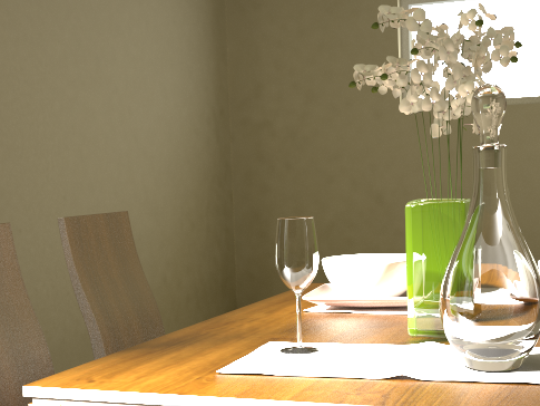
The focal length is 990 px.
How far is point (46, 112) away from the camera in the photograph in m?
5.45

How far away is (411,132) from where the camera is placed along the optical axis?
24.3 ft

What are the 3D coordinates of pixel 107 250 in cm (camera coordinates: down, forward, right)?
(12, 257, -43)

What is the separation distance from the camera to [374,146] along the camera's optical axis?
7.49 meters

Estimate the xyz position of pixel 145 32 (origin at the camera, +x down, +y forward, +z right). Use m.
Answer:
(-1.12, 6.58, -0.83)

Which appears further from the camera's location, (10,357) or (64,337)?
(64,337)

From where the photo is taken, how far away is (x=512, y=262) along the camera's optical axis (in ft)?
4.76

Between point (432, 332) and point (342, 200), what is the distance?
579 cm

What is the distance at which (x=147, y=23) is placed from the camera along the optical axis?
21.7 ft

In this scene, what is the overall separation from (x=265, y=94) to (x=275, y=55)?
12.1 inches

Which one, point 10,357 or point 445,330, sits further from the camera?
point 10,357

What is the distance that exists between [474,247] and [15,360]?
1.04 m

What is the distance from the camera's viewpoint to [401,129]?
7418 mm

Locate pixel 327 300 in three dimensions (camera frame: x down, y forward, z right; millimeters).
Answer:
(215, 2170, 127)

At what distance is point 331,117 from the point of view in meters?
7.60

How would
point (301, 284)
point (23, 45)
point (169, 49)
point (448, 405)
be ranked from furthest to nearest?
point (169, 49)
point (23, 45)
point (301, 284)
point (448, 405)

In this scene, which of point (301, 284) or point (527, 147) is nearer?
point (301, 284)

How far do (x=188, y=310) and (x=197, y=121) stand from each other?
1399mm

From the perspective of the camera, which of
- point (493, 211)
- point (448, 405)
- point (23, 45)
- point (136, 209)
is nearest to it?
point (448, 405)

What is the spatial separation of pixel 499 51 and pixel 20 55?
3900 millimetres

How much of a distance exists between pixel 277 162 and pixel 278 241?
6096 mm

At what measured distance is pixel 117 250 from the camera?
8.59 ft

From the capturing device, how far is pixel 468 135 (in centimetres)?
725
